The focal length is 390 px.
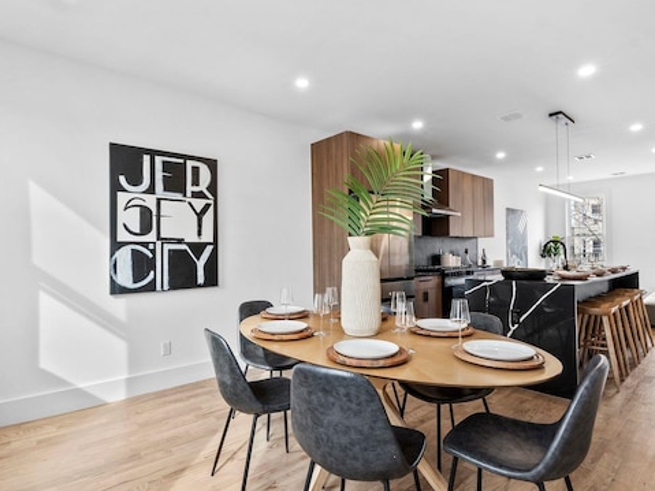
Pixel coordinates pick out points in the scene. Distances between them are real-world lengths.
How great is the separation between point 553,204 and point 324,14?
8.41m

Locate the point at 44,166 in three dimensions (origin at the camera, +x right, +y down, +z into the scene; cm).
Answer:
(-203, -57, 279)

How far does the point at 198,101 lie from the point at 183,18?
115 cm

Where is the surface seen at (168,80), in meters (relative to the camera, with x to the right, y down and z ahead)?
(-1.32, -1.38, 3.25)

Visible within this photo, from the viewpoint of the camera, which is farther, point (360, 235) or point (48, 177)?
point (48, 177)

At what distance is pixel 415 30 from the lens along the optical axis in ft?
8.43

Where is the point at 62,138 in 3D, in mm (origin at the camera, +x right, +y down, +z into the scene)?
(-1956, -785, 2863)

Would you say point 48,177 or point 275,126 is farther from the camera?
point 275,126

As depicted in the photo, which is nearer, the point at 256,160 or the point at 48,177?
the point at 48,177

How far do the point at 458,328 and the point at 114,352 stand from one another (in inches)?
104

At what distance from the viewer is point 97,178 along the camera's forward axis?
3.00 metres

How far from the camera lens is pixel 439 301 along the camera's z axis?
528 centimetres

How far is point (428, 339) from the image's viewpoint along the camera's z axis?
1.89 metres

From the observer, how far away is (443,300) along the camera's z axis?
5.35 meters

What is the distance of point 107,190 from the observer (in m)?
3.04

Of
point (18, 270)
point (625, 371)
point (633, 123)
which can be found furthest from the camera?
point (633, 123)

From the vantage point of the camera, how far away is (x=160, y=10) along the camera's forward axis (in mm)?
2354

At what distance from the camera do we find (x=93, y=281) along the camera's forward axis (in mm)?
2973

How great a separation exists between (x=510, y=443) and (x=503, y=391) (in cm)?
204

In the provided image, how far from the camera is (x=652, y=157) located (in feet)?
20.5

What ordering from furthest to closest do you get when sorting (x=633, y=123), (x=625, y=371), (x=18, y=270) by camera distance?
(x=633, y=123) → (x=625, y=371) → (x=18, y=270)

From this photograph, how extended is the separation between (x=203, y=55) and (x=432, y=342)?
2541 millimetres

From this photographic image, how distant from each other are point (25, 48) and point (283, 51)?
181 cm
